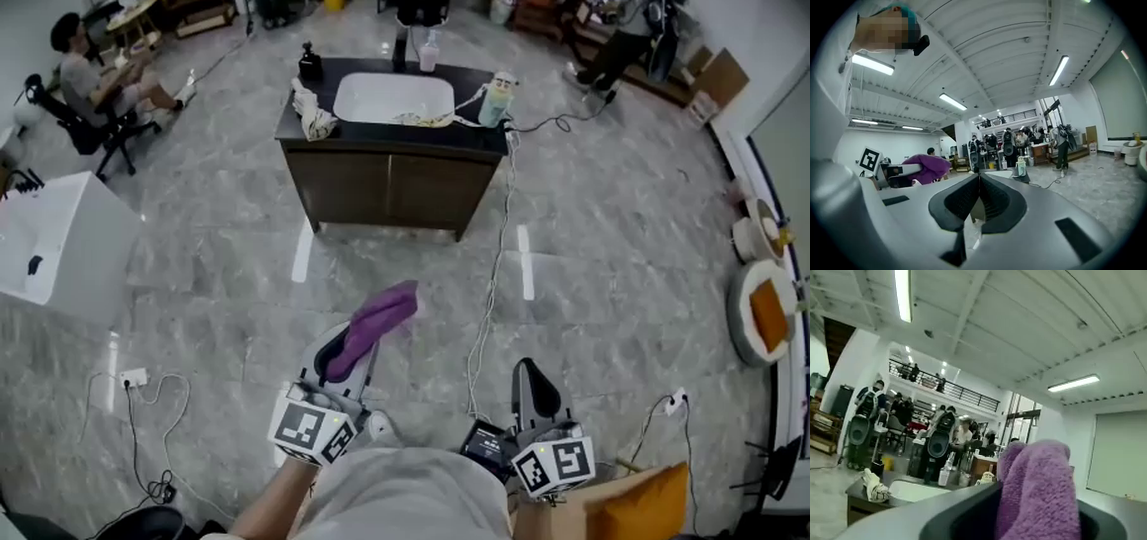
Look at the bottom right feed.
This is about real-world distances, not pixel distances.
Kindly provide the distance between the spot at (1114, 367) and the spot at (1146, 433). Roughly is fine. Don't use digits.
One hundred ninety-four centimetres.

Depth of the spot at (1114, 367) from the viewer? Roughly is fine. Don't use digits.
One hundred ninety-three centimetres.

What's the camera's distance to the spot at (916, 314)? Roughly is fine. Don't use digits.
Two hundred fifty-five centimetres.

